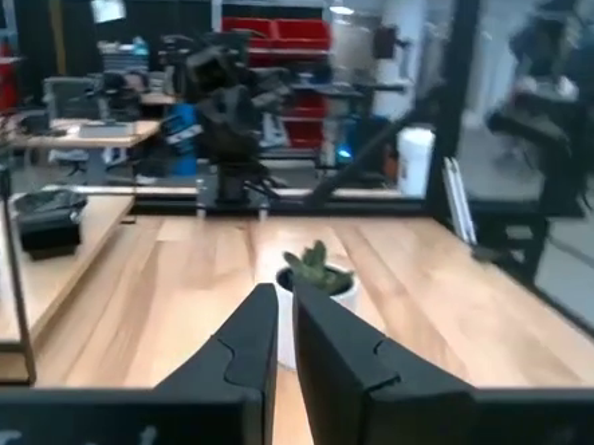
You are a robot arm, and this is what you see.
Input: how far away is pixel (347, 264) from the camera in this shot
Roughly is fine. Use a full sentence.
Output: Measured from the camera, pixel (347, 264) is 597mm away.
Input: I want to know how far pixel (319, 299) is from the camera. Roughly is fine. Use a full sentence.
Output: The depth of pixel (319, 299) is 96mm.
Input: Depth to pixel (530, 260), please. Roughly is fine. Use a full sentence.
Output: The estimated depth of pixel (530, 260) from the camera is 811mm.
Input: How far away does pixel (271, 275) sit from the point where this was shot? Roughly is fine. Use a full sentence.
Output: The camera depth at pixel (271, 275) is 548mm.
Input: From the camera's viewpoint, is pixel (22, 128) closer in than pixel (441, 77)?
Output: No
